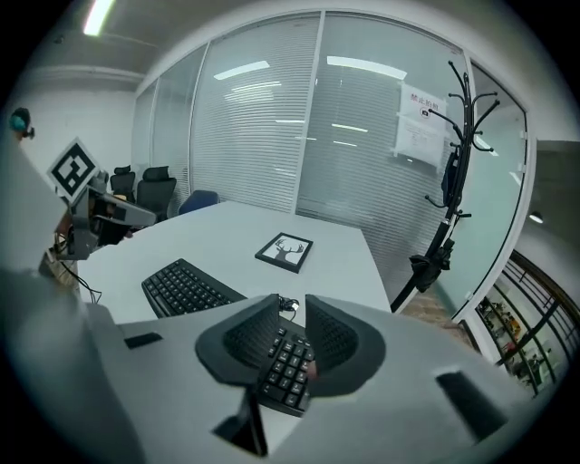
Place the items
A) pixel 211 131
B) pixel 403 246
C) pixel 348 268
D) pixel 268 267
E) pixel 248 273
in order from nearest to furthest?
pixel 248 273 < pixel 268 267 < pixel 348 268 < pixel 403 246 < pixel 211 131

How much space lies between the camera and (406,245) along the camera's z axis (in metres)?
0.728

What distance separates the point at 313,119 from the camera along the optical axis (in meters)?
0.667

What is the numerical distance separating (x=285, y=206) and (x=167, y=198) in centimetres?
124.7

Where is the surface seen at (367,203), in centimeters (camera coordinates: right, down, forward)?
(45.0, -14.2, 73.9)

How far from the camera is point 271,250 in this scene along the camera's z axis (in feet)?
1.501

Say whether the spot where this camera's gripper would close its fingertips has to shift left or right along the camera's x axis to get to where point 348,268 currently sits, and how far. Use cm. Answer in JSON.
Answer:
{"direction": "right", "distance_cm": 19.8}

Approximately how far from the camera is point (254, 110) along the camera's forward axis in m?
0.731

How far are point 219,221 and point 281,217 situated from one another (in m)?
0.340

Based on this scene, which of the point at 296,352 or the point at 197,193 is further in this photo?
the point at 197,193

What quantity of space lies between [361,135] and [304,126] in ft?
1.076

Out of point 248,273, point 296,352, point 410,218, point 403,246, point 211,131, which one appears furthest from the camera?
point 211,131

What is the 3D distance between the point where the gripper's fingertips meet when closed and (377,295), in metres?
0.352

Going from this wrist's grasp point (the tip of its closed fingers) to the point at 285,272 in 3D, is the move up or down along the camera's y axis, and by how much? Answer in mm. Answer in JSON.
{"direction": "down", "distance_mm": 76}

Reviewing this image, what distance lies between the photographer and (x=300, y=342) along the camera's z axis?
193 millimetres

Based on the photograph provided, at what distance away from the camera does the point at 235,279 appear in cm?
32.3

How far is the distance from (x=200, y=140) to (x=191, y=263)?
1153 mm

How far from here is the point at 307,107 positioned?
0.631m

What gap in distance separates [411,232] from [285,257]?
826 mm

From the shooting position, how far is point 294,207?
876mm

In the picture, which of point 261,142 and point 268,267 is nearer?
point 268,267

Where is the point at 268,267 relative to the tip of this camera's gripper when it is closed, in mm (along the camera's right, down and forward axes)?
(-60, 66, 280)

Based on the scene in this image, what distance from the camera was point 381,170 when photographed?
65.0 centimetres

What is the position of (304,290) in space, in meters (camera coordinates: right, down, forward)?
(0.034, 0.160, 0.324)

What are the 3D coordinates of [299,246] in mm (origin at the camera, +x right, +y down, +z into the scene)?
(30, 73, 501)

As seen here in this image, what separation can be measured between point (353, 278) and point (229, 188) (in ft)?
3.377

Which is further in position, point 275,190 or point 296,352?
point 275,190
